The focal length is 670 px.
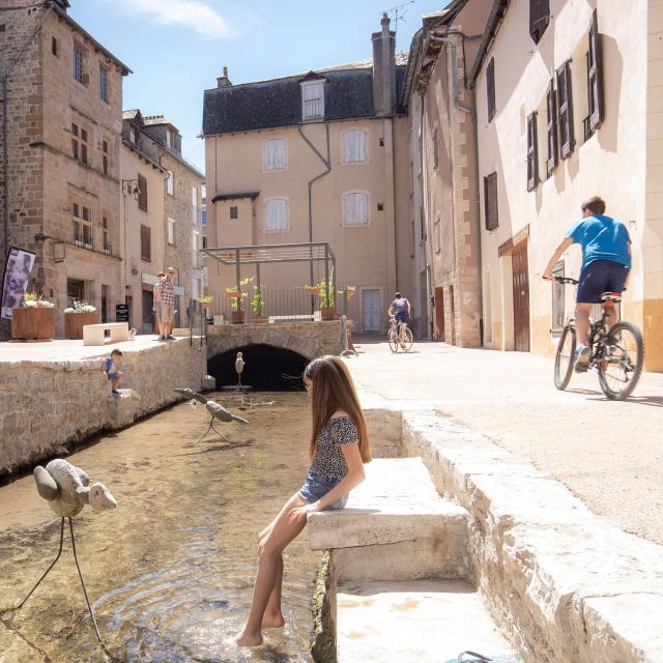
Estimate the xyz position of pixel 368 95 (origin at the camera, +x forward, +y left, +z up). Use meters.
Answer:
(26.59, -1.46, 9.39)

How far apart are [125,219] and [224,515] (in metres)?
20.9

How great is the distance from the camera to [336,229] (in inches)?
1045

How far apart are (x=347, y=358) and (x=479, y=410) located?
7703 mm

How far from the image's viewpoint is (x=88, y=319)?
55.1 ft

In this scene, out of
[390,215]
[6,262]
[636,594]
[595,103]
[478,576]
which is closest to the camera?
[636,594]

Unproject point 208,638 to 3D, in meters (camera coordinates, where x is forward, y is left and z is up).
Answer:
(3.34, 0.61, -1.54)

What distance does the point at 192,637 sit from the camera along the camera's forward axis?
3.37m

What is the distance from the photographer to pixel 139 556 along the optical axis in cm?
468

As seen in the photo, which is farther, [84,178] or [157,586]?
[84,178]

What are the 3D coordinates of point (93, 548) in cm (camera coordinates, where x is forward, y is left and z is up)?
(486, 173, -158)

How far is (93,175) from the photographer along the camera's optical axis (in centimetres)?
2222

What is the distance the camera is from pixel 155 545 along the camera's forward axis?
16.2 ft

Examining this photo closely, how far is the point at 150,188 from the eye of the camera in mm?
27672

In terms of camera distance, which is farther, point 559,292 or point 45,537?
point 559,292

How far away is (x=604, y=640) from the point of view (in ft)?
4.41

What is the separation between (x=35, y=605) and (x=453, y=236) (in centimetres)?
1387

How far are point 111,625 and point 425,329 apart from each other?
1987cm

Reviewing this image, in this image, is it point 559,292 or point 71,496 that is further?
point 559,292

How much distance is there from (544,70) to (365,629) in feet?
33.6

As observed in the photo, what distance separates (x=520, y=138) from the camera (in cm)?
1203

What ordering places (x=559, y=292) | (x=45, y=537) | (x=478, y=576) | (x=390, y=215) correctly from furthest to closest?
(x=390, y=215)
(x=559, y=292)
(x=45, y=537)
(x=478, y=576)

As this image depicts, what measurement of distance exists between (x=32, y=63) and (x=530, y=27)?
14757mm
